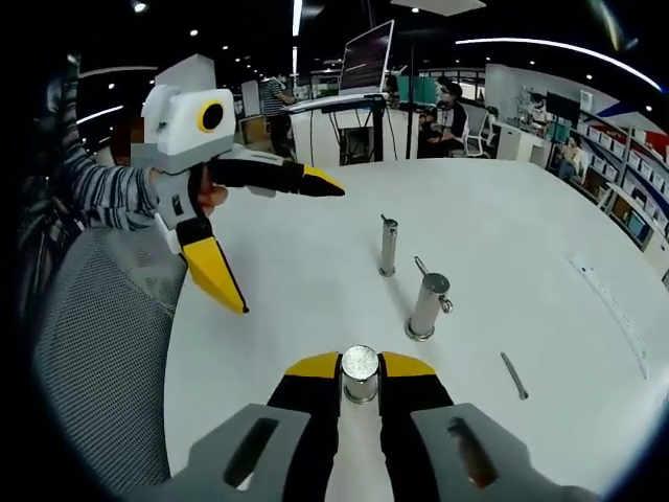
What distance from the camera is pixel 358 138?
2.17m

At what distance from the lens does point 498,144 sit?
2474 millimetres

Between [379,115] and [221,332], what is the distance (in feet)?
2.55

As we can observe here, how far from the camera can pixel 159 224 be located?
0.10m

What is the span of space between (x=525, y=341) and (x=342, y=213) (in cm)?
29.9

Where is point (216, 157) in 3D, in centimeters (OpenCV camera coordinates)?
(-11.5, -8.6, 15.5)

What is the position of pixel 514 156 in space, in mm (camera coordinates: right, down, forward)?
(2345, -1405, 2229)

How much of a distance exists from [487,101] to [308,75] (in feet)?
13.43

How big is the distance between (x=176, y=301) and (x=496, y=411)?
1.244 ft

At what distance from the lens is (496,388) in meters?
0.13

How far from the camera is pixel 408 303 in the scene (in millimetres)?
206

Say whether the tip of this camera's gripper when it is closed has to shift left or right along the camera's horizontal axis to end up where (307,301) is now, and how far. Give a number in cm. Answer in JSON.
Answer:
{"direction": "left", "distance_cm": 4.4}

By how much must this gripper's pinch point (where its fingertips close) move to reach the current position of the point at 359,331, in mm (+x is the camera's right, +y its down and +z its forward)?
(5, 4, 62)

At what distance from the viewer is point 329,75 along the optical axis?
3.33 m

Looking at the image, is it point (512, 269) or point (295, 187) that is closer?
point (295, 187)

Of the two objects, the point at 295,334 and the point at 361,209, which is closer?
the point at 295,334

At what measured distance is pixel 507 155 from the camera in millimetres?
2352

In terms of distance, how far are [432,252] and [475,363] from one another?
0.475ft

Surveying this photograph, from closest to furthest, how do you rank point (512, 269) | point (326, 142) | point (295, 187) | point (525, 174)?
point (295, 187), point (512, 269), point (525, 174), point (326, 142)

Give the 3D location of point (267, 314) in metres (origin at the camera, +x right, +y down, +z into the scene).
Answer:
(-0.080, 0.058, 0.204)

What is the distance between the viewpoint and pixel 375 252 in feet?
0.87

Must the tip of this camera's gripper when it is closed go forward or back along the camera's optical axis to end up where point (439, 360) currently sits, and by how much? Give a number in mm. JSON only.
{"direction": "forward", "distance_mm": 34}

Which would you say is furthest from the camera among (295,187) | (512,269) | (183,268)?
(183,268)

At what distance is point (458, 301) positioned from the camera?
7.97 inches

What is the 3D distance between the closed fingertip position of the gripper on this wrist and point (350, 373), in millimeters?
25

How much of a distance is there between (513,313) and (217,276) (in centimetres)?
26.2

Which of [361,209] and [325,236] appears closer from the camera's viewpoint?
[325,236]
